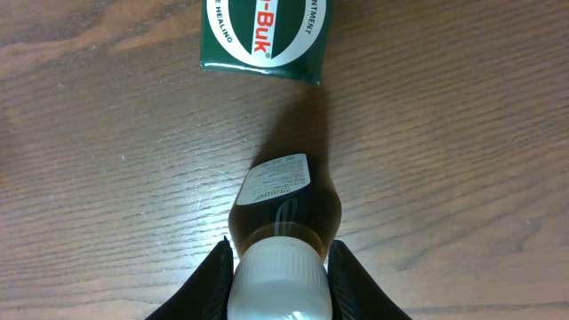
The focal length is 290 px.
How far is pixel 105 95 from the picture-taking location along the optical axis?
0.576 feet

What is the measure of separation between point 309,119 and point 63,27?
15.3 cm

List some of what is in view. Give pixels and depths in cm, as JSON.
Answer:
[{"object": "green carton", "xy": [263, 36], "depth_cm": 13.7}]

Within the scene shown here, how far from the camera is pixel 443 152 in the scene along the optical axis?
6.96 inches

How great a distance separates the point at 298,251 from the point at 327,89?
0.364 ft

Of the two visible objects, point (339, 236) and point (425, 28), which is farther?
point (339, 236)

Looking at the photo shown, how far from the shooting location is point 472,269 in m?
0.200

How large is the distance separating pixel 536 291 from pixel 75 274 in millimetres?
336

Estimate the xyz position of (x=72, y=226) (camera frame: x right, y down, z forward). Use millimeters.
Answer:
(-149, 48, 203)

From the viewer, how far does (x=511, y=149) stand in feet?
0.573

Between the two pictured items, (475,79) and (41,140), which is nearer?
(475,79)

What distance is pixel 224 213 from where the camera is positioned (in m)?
0.195

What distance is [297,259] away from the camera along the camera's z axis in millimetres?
81

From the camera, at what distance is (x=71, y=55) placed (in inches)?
6.66

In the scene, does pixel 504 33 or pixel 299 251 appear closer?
pixel 299 251

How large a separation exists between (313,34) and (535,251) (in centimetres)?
20.7

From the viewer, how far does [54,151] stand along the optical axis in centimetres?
18.7

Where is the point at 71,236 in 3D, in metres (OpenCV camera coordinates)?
(-0.151, 0.056, 0.206)
